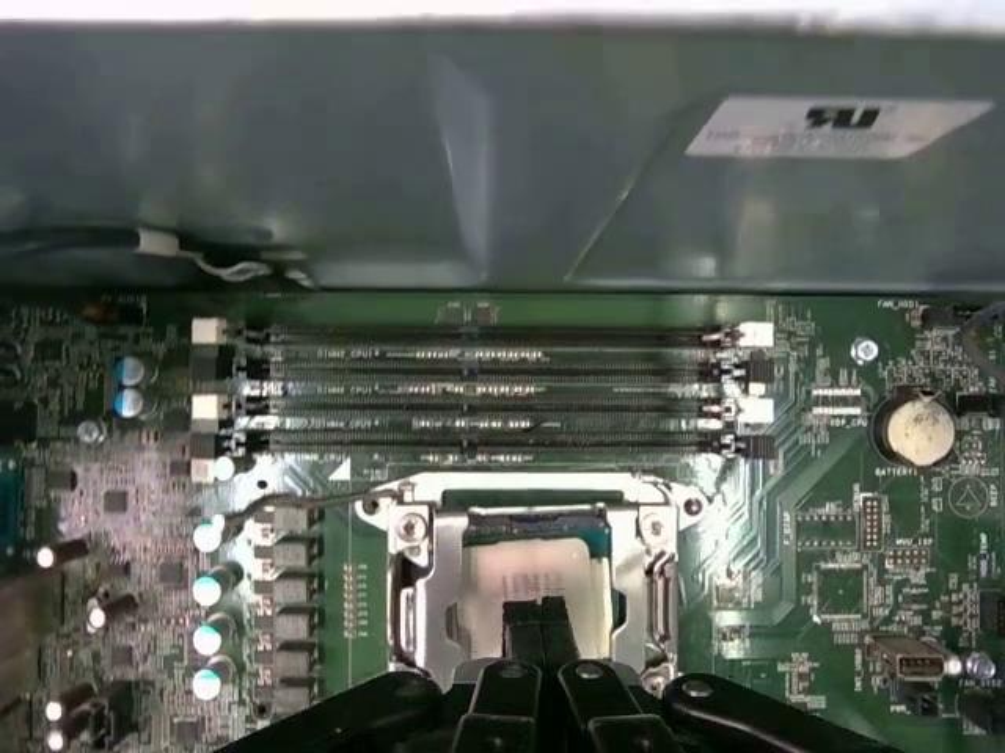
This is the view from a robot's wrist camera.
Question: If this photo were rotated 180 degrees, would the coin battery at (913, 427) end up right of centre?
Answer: no

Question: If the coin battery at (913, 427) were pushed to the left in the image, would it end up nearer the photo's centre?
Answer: yes

